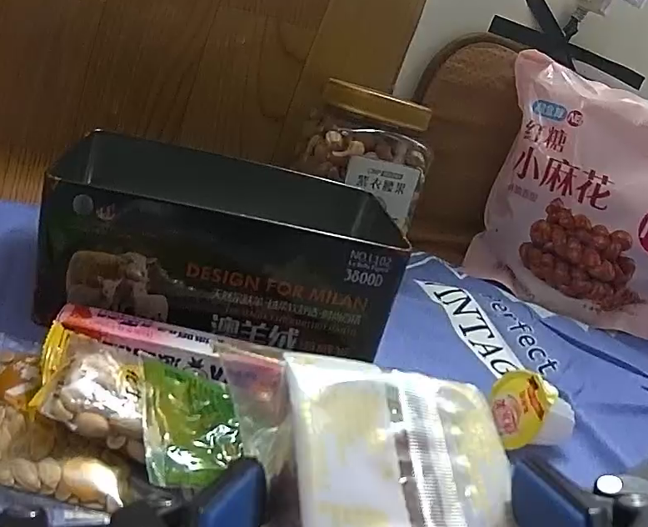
### How far away from the viewer does the spot at pixel [602, 339] sit in m? Digits only.
0.527

### How far away from the viewer does the spot at pixel [319, 269] sit in m? Digits only.
0.338

### How far away from the viewer does the spot at pixel [288, 311] sit in m? Digits only.
0.345

